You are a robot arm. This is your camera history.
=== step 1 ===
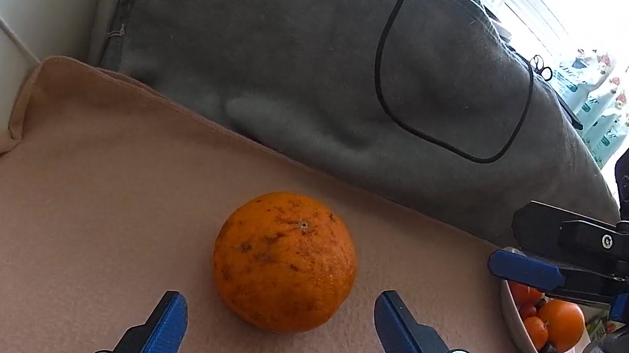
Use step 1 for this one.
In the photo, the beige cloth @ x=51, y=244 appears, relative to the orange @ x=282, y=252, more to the left.
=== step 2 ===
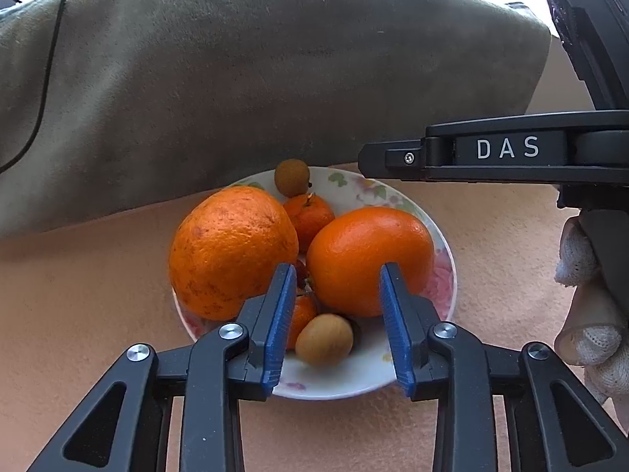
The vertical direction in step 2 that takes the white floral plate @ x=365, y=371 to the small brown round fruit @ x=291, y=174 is up.
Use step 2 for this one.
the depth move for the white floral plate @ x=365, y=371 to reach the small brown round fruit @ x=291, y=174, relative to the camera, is farther
